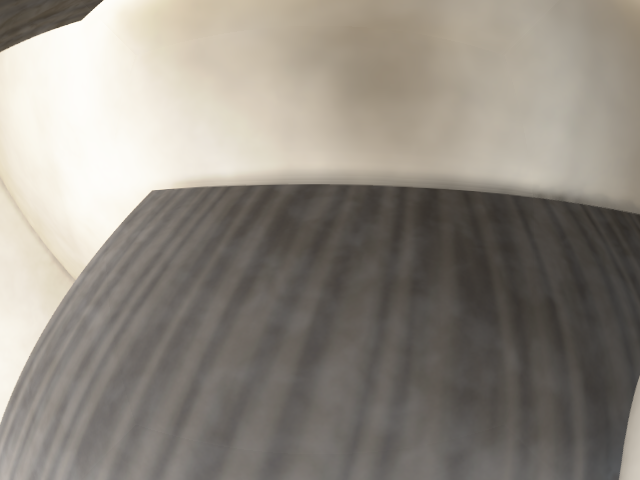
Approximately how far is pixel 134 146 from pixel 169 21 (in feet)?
1.091

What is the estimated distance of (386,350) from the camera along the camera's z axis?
231 millimetres

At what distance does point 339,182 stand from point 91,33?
67.5 cm

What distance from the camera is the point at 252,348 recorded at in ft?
0.820

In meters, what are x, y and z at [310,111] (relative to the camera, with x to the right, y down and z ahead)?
(-0.016, -0.212, 0.417)

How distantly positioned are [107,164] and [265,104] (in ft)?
1.829

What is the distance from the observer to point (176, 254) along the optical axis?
0.369 m

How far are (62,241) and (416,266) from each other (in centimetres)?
190.8

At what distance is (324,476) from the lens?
156 millimetres

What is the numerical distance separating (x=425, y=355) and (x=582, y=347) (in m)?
0.186

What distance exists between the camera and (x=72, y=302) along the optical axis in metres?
0.321

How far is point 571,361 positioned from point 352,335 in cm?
23.6

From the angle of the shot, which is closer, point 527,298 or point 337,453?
point 337,453

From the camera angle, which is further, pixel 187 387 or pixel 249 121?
pixel 249 121

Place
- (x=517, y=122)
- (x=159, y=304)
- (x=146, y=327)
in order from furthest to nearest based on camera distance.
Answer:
(x=517, y=122), (x=159, y=304), (x=146, y=327)

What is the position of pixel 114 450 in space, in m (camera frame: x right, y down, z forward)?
(-0.212, 0.217, 0.163)

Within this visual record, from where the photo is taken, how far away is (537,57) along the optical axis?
0.812 ft

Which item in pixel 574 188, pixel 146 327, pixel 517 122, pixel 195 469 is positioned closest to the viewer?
pixel 195 469

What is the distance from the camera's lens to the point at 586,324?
19.0 cm

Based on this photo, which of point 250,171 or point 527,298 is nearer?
point 527,298

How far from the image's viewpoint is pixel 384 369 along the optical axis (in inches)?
8.58

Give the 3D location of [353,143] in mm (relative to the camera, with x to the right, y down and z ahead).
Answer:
(57, -164, 443)

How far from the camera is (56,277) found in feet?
4.820
